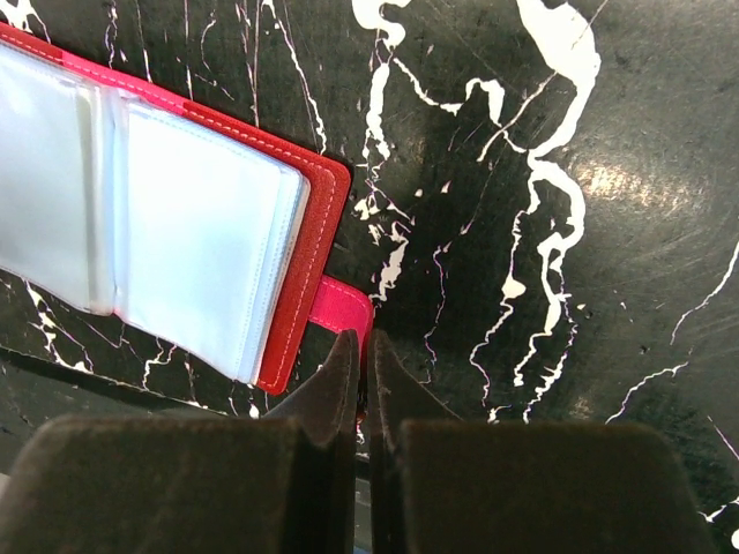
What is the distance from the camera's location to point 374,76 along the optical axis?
0.126m

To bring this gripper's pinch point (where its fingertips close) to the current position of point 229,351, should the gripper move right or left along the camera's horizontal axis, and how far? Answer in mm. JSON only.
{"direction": "left", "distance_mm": 54}

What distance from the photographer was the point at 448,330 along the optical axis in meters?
0.160

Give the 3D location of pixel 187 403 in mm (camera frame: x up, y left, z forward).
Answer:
(-60, 91, 224)

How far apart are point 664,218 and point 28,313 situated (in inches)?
10.72

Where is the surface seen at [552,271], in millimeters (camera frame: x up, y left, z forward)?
(3, -56, 139)

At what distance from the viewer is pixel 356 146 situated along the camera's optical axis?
0.137 m

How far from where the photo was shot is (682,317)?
0.443ft

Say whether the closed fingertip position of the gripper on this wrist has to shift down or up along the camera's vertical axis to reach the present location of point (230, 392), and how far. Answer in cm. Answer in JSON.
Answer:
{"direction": "down", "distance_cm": 3.2}

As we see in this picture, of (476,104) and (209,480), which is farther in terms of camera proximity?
(476,104)

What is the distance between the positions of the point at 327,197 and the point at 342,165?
0.011 meters

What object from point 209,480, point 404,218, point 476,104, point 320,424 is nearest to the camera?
point 209,480

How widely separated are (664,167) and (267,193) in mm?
112

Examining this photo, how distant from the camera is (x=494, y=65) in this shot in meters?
0.116

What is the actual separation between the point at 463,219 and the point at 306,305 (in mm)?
63

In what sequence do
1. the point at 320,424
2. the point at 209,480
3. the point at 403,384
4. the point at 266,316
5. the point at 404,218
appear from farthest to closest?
1. the point at 266,316
2. the point at 404,218
3. the point at 403,384
4. the point at 320,424
5. the point at 209,480

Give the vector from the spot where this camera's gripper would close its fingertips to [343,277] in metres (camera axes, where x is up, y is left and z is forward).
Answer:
(0.021, 0.008, 0.012)

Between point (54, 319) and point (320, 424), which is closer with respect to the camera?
point (320, 424)

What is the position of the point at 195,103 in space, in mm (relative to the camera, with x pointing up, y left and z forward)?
(57, 55, 143)

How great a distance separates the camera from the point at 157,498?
0.030 metres

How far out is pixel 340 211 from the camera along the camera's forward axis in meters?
0.147

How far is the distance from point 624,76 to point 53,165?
0.593 ft

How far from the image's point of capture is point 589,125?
0.117 metres

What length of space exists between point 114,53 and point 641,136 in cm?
15.8

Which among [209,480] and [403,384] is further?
[403,384]

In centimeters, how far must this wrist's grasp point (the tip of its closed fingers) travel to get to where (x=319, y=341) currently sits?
3.3

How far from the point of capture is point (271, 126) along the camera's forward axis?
0.141 m
